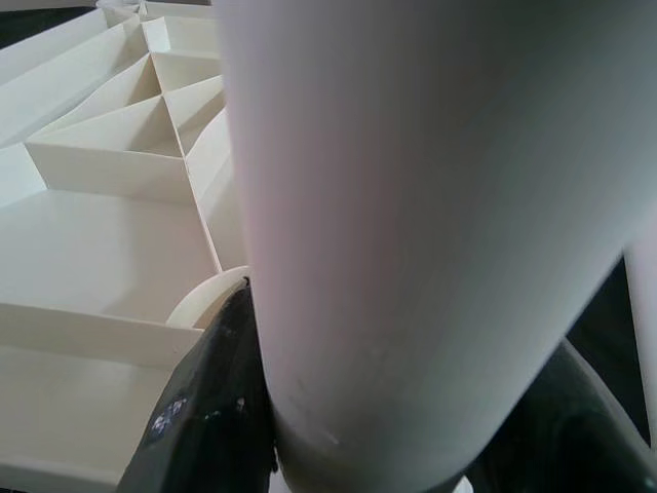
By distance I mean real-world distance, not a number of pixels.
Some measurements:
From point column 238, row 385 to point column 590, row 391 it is 5.2 cm.
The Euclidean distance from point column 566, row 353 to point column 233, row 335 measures 5.2 cm.
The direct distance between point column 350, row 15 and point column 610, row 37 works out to 2.4 cm.
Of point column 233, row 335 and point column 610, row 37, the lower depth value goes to point column 610, row 37.
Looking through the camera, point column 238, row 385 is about 6.0 cm away.
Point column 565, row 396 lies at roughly 6.0 cm from the camera.
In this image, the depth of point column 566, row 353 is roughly 6.3 cm.
